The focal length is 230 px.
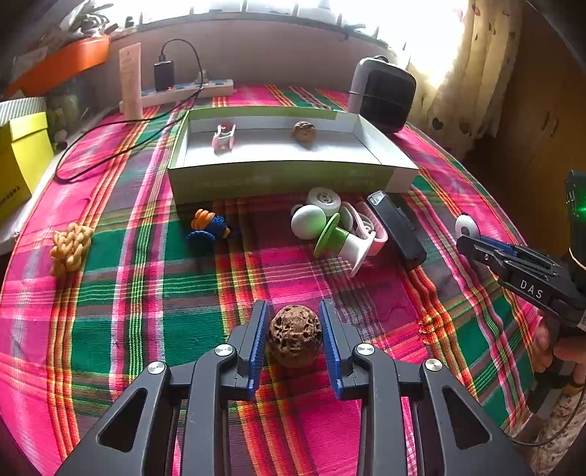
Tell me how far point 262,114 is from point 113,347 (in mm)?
292

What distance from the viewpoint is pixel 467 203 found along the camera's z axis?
26.6 cm

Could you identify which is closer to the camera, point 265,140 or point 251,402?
point 251,402

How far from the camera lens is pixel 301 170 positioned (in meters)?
0.18

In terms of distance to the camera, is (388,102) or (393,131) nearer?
(388,102)

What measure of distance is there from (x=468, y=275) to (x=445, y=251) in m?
0.04

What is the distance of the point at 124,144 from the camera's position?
0.762ft

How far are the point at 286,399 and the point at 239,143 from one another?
0.25 metres

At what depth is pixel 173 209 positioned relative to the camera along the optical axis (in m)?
0.17

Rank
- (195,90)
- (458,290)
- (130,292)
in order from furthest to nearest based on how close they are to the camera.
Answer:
1. (195,90)
2. (458,290)
3. (130,292)

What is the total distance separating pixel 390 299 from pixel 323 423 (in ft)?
0.31

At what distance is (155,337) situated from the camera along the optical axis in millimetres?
105

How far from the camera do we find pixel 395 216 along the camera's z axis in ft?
0.54

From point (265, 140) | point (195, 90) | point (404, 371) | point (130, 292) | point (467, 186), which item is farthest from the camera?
point (195, 90)

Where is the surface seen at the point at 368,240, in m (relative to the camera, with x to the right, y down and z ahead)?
(0.047, 0.001, 0.137)

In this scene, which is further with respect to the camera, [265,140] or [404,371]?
[265,140]

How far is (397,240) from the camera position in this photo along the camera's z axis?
0.15 meters

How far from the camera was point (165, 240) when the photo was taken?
0.15 metres

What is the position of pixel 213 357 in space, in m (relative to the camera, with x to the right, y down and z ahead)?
(-0.029, 0.043, 0.070)

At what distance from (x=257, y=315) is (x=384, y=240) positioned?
0.350ft

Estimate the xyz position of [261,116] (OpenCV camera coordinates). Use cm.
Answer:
(-4.1, -16.0, 26.5)

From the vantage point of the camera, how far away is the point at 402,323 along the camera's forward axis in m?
0.13

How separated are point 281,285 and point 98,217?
17.8cm
